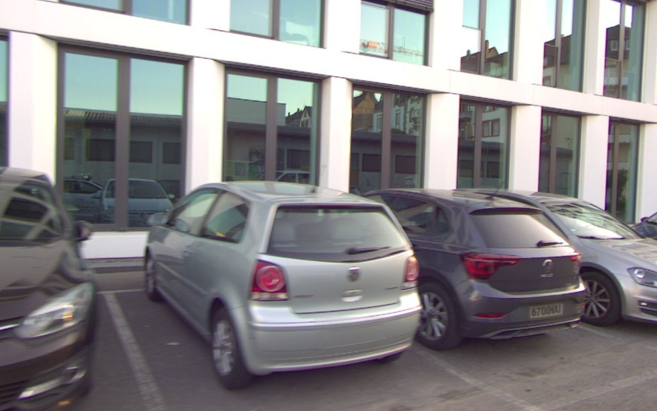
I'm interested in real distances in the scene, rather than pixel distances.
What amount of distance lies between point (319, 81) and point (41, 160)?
521cm

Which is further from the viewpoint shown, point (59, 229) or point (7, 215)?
point (7, 215)

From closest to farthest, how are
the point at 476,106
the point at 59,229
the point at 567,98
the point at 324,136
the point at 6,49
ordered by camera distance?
the point at 59,229 → the point at 6,49 → the point at 324,136 → the point at 476,106 → the point at 567,98

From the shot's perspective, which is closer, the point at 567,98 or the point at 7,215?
the point at 7,215

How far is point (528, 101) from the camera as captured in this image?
12755mm

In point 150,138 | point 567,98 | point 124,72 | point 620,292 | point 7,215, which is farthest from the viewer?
point 150,138

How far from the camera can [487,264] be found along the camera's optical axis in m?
4.60

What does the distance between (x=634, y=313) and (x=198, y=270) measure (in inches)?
193

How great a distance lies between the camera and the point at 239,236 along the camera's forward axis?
3.66 meters

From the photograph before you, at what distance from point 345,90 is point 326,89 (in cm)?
51

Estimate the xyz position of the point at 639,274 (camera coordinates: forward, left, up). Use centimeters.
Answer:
(607, -358, -76)

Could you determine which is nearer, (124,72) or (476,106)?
(124,72)

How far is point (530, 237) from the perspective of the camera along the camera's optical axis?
5.02 meters

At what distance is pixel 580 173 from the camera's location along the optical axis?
46.3 feet

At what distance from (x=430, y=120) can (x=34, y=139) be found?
7.80m

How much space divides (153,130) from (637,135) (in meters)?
19.9

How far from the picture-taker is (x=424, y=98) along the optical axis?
11386 millimetres

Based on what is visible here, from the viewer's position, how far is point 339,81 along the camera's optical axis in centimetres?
986

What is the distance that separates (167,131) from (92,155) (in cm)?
363

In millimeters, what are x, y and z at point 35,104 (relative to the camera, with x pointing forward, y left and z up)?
(7287, 4380, 1456)

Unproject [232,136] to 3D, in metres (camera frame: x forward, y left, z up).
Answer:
(25.94, 5.00, 3.41)

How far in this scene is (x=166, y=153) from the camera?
81.1ft

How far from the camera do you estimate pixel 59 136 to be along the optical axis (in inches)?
307
